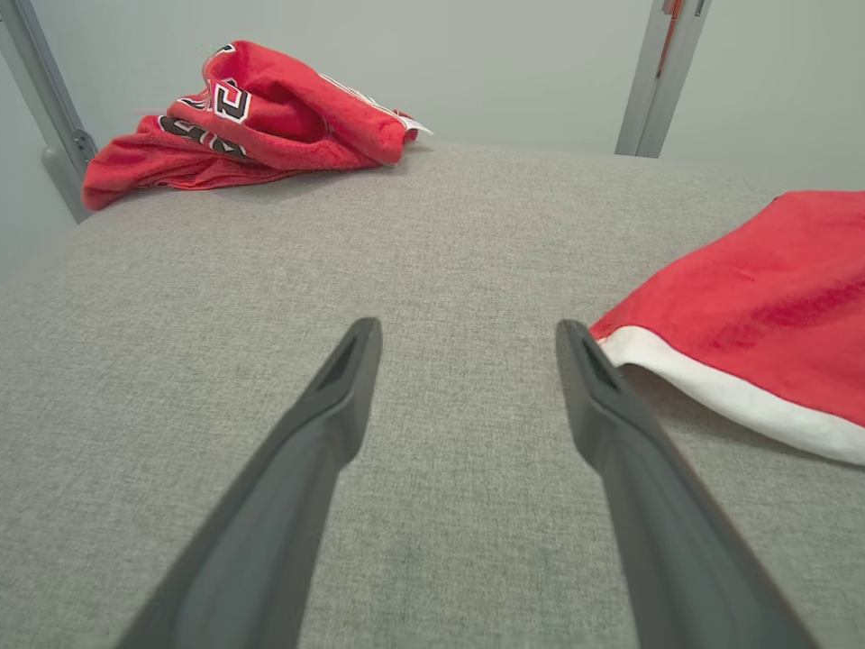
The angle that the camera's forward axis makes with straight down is 43 deg.
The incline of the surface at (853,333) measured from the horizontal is 22 deg.
